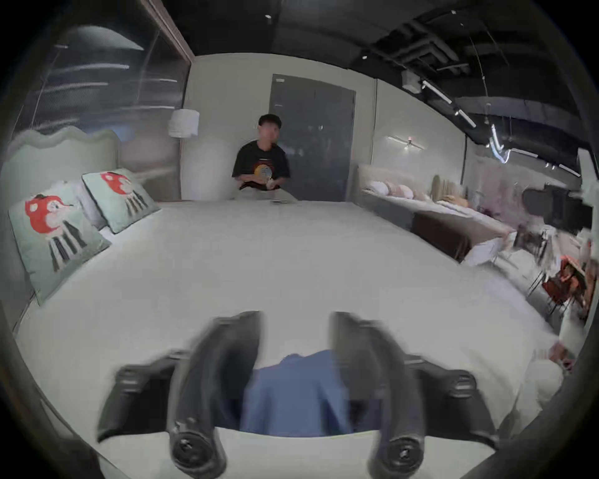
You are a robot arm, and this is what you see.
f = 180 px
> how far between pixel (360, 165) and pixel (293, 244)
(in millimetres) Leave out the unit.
2750
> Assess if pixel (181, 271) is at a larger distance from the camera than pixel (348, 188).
no
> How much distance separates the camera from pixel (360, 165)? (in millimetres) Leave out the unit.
2774
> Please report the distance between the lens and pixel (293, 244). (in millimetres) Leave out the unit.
589
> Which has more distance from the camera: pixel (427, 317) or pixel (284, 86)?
pixel (284, 86)
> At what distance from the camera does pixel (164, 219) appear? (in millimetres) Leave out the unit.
730
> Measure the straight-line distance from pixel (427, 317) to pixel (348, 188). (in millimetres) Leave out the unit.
3034
